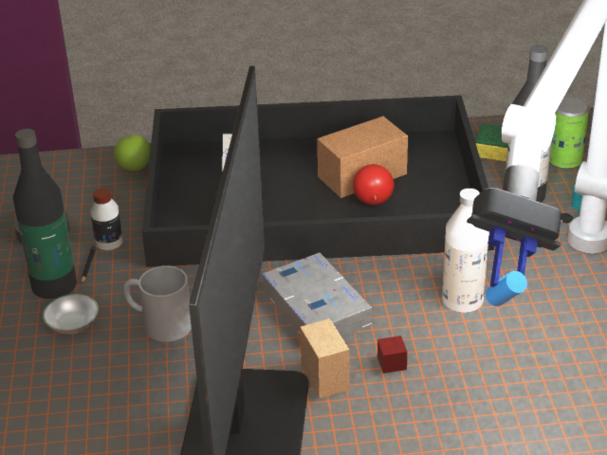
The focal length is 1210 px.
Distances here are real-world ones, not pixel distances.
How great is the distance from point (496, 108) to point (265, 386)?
218.5 centimetres

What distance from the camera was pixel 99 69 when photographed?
4.079 m

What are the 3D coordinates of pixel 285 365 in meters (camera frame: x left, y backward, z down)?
(0.027, -1.873, 0.214)

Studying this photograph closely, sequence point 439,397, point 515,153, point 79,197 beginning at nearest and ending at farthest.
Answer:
point 515,153, point 439,397, point 79,197

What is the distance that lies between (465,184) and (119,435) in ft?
2.758

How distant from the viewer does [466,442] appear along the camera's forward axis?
173.5cm

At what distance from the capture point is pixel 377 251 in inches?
81.94

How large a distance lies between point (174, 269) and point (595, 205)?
710 millimetres

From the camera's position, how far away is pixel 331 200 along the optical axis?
221.8 cm

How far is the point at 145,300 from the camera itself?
1.885 m

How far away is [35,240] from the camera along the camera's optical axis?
1944 millimetres

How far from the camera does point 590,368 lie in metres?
1.850

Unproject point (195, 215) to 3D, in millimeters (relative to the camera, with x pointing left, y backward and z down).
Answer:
(195, -2191, -21)

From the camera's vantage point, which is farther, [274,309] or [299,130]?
[299,130]

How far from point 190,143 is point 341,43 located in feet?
6.217

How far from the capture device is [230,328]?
1.555 meters

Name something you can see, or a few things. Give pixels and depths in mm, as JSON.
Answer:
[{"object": "bowl", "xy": [70, 314], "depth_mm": 1978}]

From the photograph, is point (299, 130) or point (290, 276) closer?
point (290, 276)
